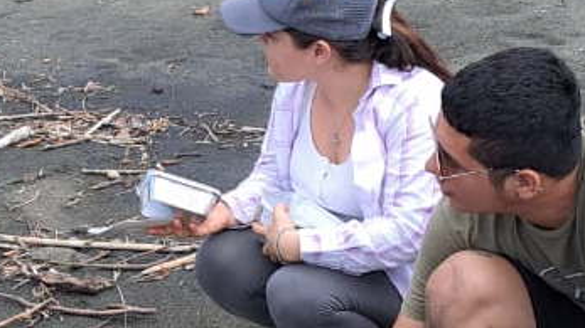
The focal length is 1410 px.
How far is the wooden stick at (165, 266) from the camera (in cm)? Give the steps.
Edges: (140, 274), (195, 259)
True span ≈ 19.9 cm
Span in pixels = sqrt((195 - 140)^2 + (274 - 259)^2) = 57 px
Depth = focal length * true span / span in pixels = 1410 * 19.9 / 57 = 492.3 cm
